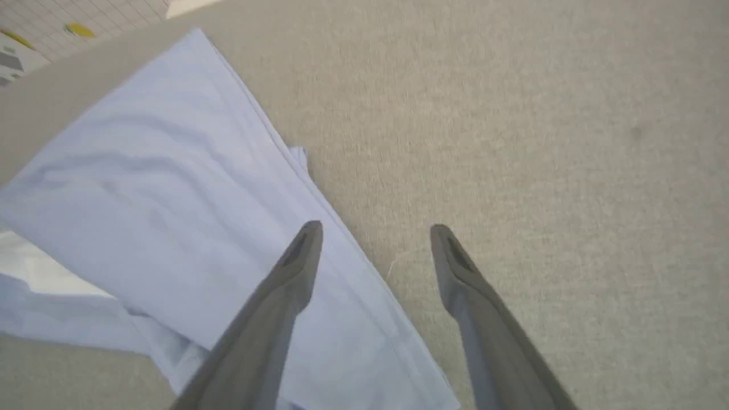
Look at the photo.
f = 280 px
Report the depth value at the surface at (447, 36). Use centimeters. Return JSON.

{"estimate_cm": 21.0}

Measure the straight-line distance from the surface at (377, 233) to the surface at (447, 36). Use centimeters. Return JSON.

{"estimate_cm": 15.9}

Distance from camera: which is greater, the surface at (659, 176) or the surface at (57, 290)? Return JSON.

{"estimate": "surface at (57, 290)"}

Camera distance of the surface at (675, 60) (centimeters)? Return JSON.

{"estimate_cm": 17.2}

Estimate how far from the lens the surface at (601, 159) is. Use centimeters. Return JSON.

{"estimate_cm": 16.3}

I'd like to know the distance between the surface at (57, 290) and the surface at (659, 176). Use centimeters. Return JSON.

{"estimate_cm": 40.8}

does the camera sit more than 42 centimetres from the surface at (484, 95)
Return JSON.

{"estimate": false}

